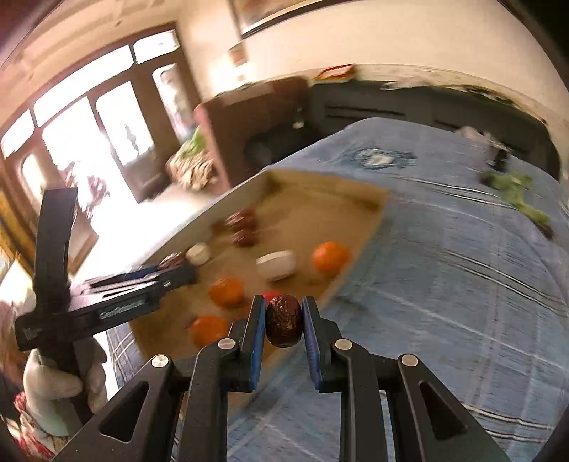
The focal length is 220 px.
Question: what is distance of the spot at (279,250) to the camera
(Unit: meters) Just the number.
Answer: 0.248

Question: I want to know how far the spot at (236,194) is from the camera. (Unit: meters) Just the number.
Answer: 0.317

Question: Estimate how far the spot at (251,355) lies from the spot at (193,145) in the physical scene. (Unit: meters) Just the number.
Answer: 2.507

